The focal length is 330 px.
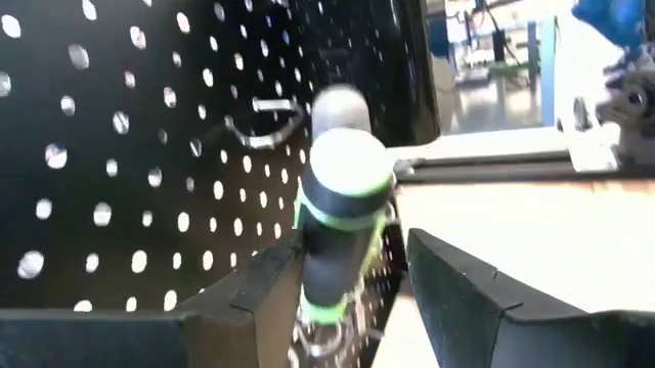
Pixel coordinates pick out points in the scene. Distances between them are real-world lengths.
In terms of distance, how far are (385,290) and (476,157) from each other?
14.22 inches

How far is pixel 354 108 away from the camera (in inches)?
5.70

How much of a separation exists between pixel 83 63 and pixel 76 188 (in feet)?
0.149

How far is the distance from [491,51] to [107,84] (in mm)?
3112

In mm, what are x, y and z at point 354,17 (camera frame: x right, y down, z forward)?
(15, -102, 200)

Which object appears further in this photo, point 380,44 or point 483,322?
point 380,44

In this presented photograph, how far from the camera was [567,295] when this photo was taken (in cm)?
36.2

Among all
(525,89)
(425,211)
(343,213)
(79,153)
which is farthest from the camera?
(525,89)

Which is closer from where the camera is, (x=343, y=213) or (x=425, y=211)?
(x=343, y=213)

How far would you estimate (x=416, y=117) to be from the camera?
0.215m

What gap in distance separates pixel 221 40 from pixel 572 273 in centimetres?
43.7

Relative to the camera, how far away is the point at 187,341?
0.117ft

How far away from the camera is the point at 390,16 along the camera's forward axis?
18.6 cm

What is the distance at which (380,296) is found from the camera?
365mm

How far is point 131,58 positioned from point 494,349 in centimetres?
15.7

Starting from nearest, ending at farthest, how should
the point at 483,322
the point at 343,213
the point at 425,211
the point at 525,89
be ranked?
the point at 483,322, the point at 343,213, the point at 425,211, the point at 525,89

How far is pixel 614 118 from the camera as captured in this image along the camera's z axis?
0.457 meters

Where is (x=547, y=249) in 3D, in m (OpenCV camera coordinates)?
(0.278, 0.081, 0.420)

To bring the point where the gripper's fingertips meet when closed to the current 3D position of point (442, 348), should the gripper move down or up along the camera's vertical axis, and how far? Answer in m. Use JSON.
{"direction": "down", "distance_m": 0.021}

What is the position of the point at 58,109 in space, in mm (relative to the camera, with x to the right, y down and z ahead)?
(-93, -26, 113)

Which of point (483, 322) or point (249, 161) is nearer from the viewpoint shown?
point (483, 322)

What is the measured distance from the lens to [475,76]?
244.5 cm

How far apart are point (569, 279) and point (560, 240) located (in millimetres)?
65

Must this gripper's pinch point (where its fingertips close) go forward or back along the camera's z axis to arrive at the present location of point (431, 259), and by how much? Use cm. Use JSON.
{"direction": "back", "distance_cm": 2.3}

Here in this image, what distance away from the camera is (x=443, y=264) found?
3.13 inches

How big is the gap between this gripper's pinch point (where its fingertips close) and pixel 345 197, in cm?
2.3

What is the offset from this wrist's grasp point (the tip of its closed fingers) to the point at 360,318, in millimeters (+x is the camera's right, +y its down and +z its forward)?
(20, 108, 209)
